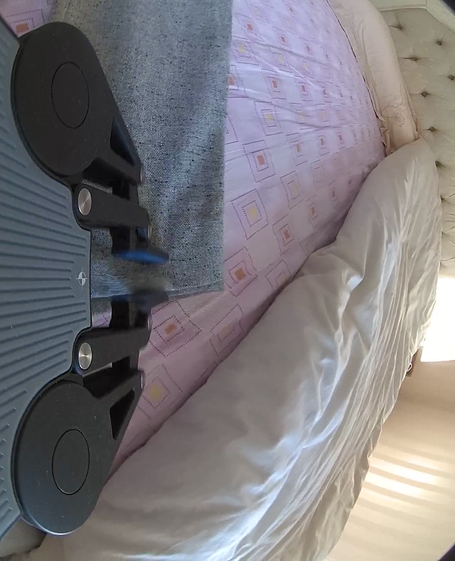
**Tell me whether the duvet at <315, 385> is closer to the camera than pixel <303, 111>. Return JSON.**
{"result": true}

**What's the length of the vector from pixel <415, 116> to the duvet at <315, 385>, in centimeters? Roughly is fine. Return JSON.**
{"result_cm": 108}

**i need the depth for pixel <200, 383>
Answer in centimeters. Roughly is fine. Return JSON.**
{"result_cm": 21}

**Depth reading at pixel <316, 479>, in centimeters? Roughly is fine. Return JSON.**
{"result_cm": 30}

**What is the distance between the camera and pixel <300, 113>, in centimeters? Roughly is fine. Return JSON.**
{"result_cm": 26}

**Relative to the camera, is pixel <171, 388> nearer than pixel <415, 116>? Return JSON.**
{"result": true}

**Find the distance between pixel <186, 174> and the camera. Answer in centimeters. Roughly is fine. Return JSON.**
{"result_cm": 16}

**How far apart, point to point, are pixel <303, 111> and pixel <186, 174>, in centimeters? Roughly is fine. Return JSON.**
{"result_cm": 22}

